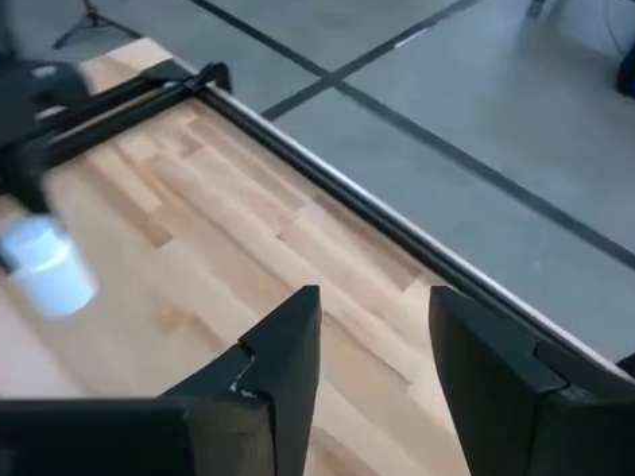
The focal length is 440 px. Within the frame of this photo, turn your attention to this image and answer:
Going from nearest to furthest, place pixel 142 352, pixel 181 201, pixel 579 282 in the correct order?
pixel 142 352 → pixel 181 201 → pixel 579 282

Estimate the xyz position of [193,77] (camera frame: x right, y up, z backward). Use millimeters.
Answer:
(-192, 250, -691)

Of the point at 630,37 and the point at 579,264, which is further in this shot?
the point at 630,37

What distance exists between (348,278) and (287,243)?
8.7cm

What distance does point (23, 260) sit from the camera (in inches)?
11.94

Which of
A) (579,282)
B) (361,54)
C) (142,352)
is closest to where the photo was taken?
(142,352)

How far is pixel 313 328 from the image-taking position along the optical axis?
0.088 meters

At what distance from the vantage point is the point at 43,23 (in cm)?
239.0

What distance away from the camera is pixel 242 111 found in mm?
668

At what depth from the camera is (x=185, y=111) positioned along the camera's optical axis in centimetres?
68.0

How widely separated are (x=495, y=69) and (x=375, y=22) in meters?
0.757

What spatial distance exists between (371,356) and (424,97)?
1.944 metres

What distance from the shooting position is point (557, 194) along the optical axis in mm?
1818

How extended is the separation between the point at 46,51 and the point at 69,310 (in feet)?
7.961

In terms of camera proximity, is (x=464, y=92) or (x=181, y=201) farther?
(x=464, y=92)

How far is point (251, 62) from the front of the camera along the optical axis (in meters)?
2.263

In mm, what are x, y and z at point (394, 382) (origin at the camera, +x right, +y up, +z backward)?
(79, -148, -448)

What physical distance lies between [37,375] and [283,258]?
0.273m

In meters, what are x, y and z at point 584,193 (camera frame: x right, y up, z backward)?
(1.161, 0.193, -1.830)

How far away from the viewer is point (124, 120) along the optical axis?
25.34 inches

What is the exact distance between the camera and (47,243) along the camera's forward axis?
1.015ft

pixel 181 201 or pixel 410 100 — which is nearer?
pixel 181 201

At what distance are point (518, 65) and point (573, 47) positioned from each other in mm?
469
